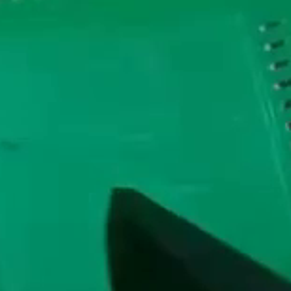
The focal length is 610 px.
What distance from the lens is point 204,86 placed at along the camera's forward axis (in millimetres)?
228

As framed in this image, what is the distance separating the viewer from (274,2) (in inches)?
8.93

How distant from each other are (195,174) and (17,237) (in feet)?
0.221

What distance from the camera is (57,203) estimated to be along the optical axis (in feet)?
0.644

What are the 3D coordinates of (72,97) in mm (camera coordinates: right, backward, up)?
(-24, -202, 16)

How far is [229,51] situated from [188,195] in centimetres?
5.4

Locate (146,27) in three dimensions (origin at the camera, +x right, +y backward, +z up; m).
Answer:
(0.000, -0.217, 0.041)

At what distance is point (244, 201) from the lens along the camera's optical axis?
0.756 feet

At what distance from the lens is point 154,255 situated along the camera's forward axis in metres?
0.089

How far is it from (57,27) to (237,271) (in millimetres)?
133

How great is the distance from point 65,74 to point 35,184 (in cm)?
3.7

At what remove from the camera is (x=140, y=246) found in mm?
93

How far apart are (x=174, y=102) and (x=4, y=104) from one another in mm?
62

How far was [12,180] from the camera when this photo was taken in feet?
0.619

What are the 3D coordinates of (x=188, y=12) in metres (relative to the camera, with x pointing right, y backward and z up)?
(0.013, -0.219, 0.046)

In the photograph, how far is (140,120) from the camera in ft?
0.704

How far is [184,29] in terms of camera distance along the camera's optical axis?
0.737ft
